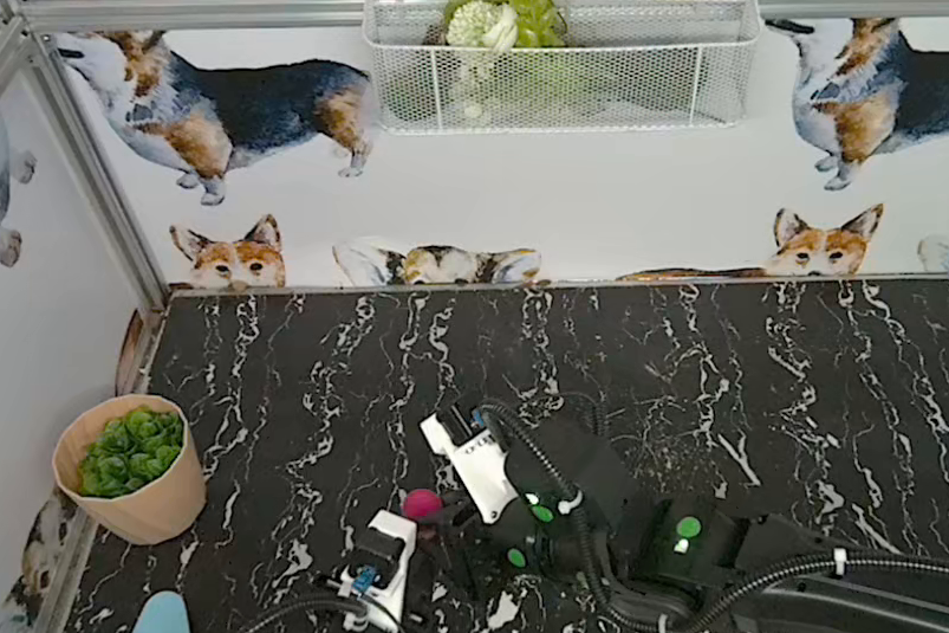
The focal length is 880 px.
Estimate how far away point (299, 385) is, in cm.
113.9
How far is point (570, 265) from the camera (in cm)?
128.1
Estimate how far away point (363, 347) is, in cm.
118.4
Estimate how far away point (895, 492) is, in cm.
102.6
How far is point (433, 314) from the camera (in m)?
1.211
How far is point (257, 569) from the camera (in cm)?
97.1
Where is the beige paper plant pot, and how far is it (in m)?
(148, 512), 0.905 m
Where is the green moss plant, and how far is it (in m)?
(135, 446), 0.927 m
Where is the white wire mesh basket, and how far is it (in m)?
(680, 50), 0.863 m
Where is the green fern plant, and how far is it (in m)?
(514, 1), 0.840 m
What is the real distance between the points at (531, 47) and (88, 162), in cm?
58.0
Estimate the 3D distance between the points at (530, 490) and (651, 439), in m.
0.546
